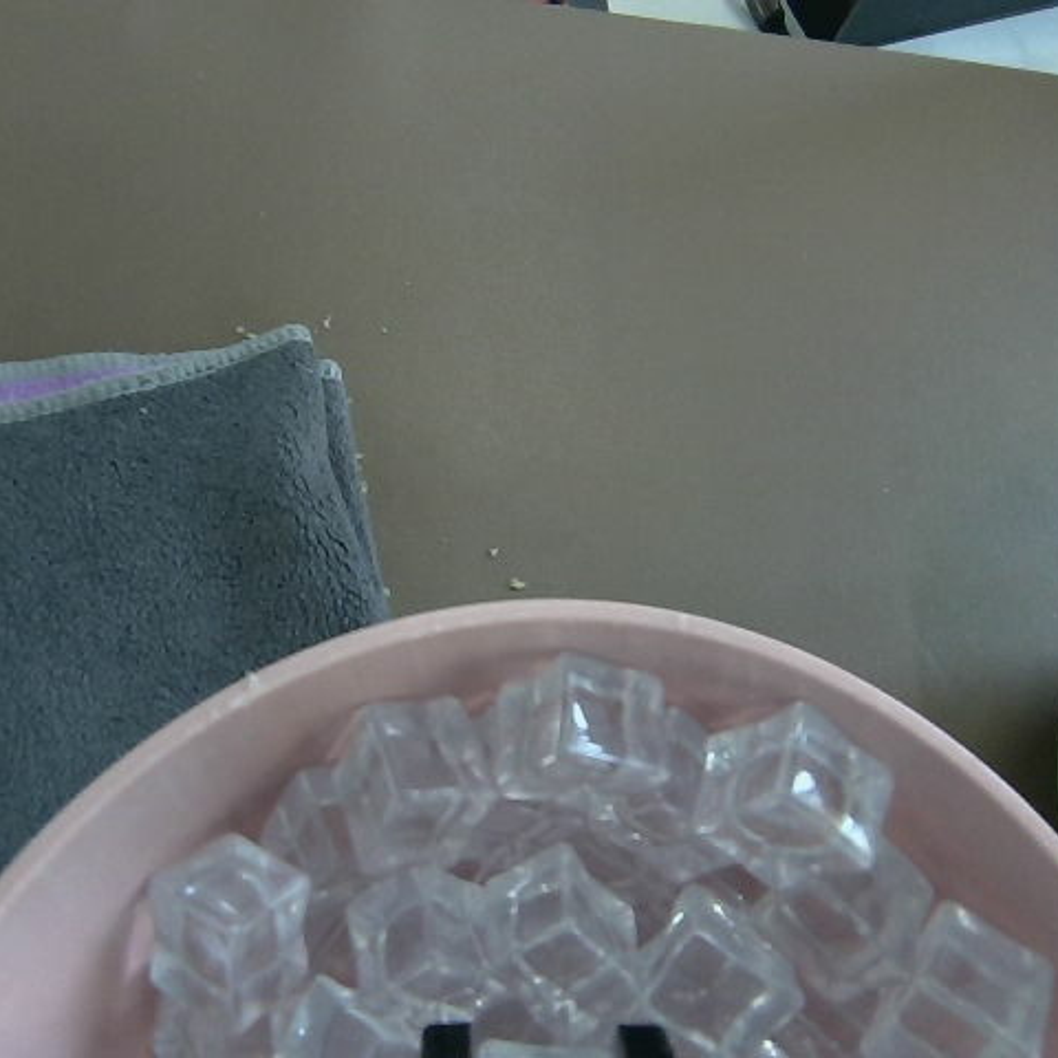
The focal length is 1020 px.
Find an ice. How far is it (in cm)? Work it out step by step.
Location: (794, 799)
Endpoints: (711, 736), (871, 856)
Size in pixels = √((871 − 711)² + (856 − 736)²) = 200 px
Physical size ≈ 3.3 cm
Depth = focal length × physical size / size in pixels = 1020 × 3.3 / 200 = 16.8 cm
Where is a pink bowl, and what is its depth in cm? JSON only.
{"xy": [40, 975], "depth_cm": 15.5}
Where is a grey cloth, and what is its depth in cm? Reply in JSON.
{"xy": [49, 571], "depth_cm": 23.9}
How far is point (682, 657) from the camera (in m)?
0.17
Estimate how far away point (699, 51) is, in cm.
33.0
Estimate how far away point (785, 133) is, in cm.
32.4
